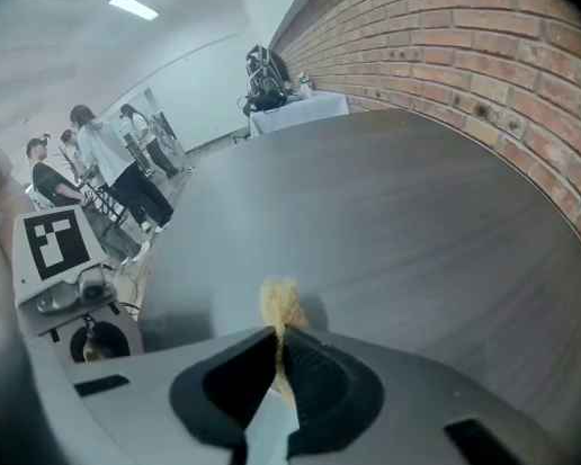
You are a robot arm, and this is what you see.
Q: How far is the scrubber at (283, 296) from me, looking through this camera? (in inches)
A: I'd estimate 4.6 in.
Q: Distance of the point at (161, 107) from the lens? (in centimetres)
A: Approximately 280.4 cm.
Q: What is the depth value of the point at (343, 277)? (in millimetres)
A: 163 mm or so.
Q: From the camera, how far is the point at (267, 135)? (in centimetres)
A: Depth: 52.7 cm.
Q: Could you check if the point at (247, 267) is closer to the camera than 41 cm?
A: Yes
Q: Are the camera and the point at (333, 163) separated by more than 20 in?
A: No
